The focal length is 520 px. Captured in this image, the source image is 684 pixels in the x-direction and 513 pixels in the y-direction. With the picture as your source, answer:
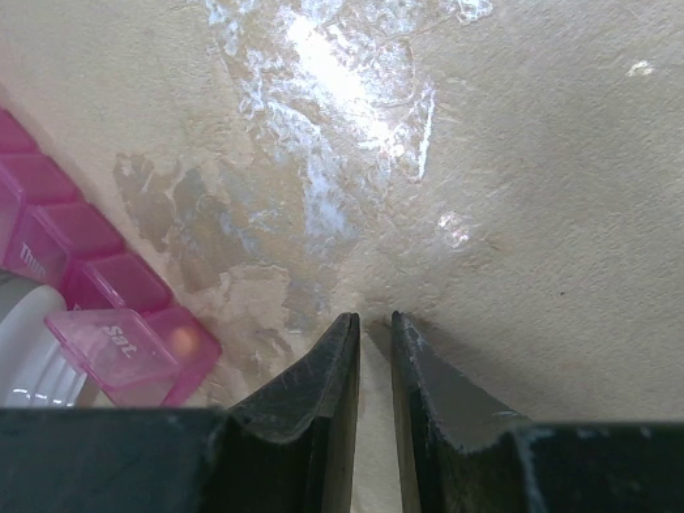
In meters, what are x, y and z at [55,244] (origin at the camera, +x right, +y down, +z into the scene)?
(-0.100, -0.004, 0.185)

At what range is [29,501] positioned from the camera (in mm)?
32

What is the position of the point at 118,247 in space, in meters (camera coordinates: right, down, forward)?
(-0.083, -0.003, 0.196)

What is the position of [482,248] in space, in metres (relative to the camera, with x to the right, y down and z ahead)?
(0.037, -0.002, 0.135)

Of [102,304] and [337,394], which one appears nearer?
[337,394]

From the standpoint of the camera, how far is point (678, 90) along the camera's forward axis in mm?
106

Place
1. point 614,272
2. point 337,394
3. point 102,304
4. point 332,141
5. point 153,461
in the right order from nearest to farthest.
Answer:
point 153,461, point 337,394, point 614,272, point 332,141, point 102,304

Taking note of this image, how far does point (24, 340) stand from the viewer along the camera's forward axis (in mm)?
150

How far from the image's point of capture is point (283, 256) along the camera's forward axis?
16.7cm

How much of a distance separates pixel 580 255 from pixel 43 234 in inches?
6.91

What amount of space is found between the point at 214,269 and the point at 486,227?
9.6cm

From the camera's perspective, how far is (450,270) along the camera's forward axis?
0.460 ft

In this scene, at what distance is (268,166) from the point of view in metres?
0.162

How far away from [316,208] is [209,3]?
0.232 feet

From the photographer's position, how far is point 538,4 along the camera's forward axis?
0.116 metres

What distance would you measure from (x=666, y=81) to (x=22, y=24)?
21.8 centimetres

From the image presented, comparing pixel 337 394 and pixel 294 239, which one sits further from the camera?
pixel 294 239

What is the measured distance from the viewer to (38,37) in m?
0.199

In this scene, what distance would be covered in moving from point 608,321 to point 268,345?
4.25 inches

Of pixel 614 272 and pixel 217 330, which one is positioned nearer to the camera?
pixel 614 272

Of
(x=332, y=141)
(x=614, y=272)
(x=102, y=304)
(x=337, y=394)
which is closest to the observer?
(x=337, y=394)

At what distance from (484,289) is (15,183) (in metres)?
0.169

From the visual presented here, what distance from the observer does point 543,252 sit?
127 mm
